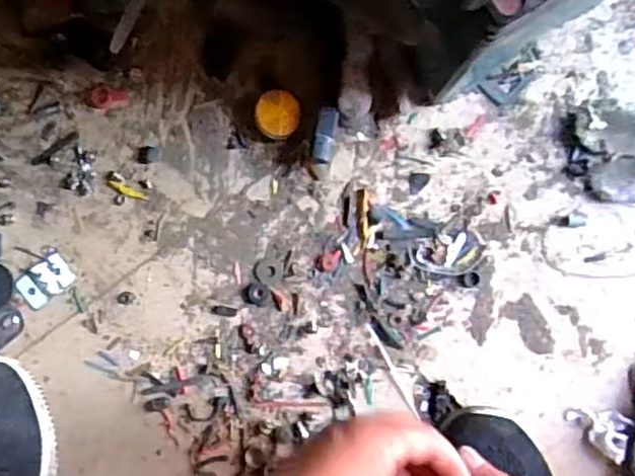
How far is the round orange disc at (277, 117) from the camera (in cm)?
48.8
